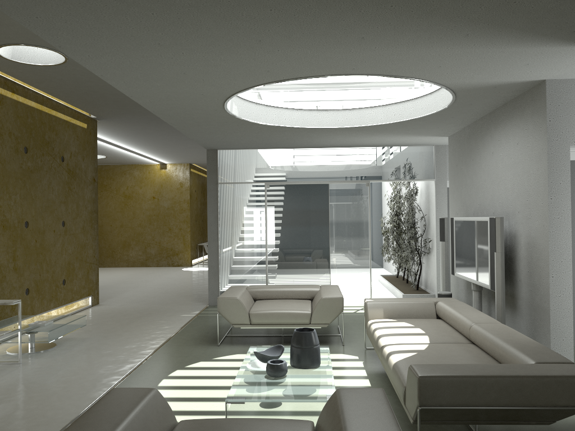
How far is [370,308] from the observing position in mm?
5316

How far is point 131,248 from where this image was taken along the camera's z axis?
15.9 m

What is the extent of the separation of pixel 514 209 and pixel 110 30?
4.20 m

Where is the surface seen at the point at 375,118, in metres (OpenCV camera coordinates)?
(1.15, -1.26, 6.50)

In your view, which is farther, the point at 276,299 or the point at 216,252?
the point at 216,252

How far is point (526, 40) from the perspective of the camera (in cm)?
348

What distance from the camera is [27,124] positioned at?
265 inches

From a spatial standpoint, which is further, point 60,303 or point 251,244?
point 251,244

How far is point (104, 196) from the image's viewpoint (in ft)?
52.4

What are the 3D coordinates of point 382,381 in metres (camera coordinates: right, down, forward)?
(0.86, 1.50, 4.48)

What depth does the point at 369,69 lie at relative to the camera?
4110 millimetres

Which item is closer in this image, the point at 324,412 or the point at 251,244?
the point at 324,412

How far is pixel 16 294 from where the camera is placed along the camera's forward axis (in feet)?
21.1

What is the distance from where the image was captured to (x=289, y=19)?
306 cm

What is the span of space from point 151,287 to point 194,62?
8034mm

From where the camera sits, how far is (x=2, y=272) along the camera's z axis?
6134 millimetres

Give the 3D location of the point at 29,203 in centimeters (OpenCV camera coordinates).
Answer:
(-349, -16, 674)

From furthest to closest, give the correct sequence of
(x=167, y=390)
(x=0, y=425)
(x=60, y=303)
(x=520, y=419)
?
(x=60, y=303)
(x=167, y=390)
(x=0, y=425)
(x=520, y=419)

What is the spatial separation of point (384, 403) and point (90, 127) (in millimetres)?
7754

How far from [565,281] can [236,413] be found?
10.2 feet

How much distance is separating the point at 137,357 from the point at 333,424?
3642mm

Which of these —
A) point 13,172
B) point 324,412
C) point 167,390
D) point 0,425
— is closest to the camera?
point 324,412

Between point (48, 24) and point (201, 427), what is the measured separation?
2551mm
